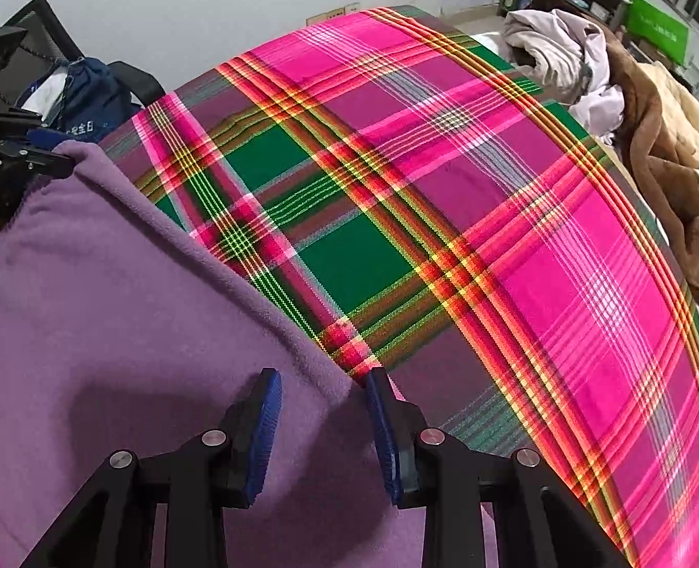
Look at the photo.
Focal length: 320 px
**What distance separates the point at 327,409 from the camera? (in centimetres)**
12.1

**Tell me the distance from the viewpoint to the point at 197,387. (in centimetres)**
12.2

**Does the gap between the lens and the point at 440,117 exceed 22 centimetres?**
No.

**Tell me the distance between the camera and the point at 559,334. (in centimetres)**
13.0

**What is the distance between the camera and the point at 101,206? (in centimetres)**
14.6

**Estimate depth: the point at 552,277. (in centimetres)**
13.8

**How far away from the viewer does the point at 217,143 sit? (in centimetres)**
16.5

**Give an estimate of the distance between the point at 327,409 and the point at 101,206. (in centimetres)**
17.4

